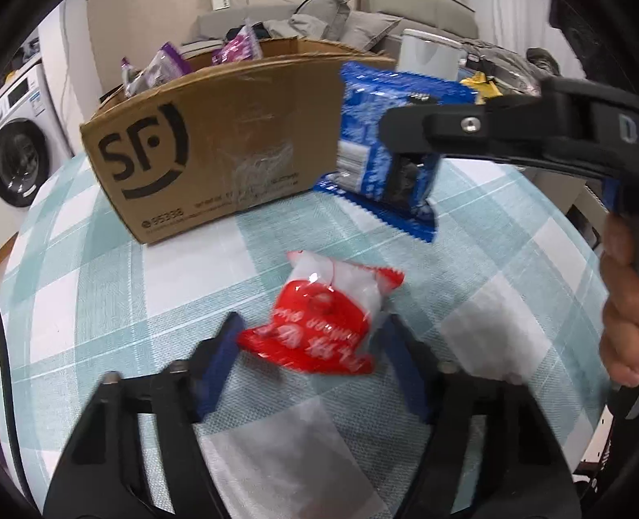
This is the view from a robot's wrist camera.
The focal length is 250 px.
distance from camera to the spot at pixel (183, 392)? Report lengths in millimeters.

67

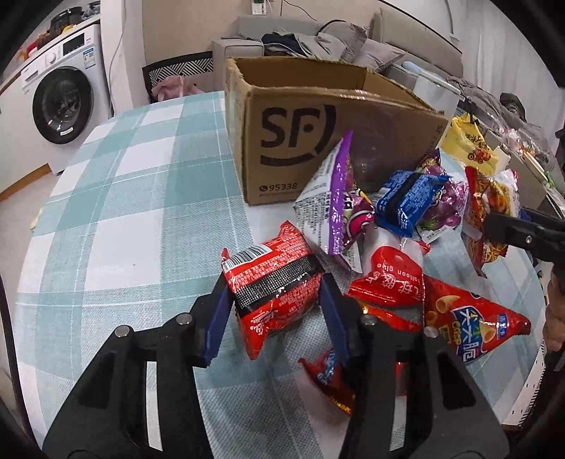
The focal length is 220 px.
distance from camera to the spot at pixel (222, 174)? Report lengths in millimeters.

291

